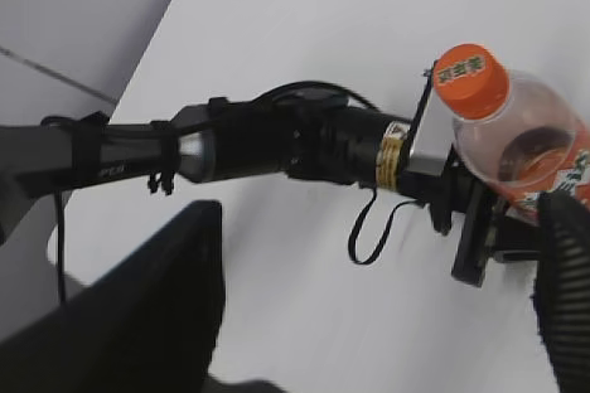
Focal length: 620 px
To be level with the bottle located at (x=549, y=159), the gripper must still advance 6.1 in.
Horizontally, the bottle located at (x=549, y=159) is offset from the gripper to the right.
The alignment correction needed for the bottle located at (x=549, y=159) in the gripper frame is 3.2 in right and 2.6 in down.
